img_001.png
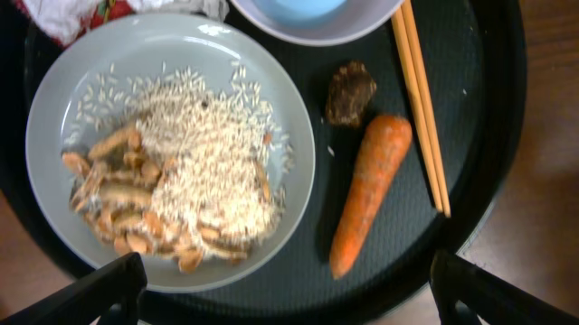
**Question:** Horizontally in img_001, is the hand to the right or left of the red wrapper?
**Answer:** right

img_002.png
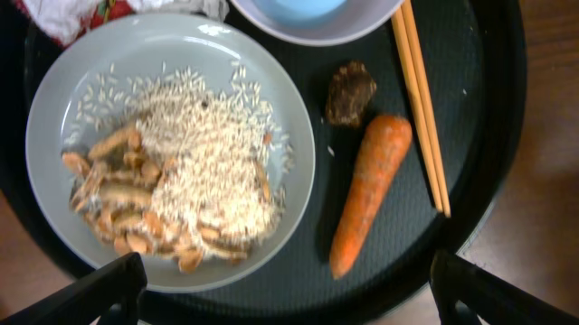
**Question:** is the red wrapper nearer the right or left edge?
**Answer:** left

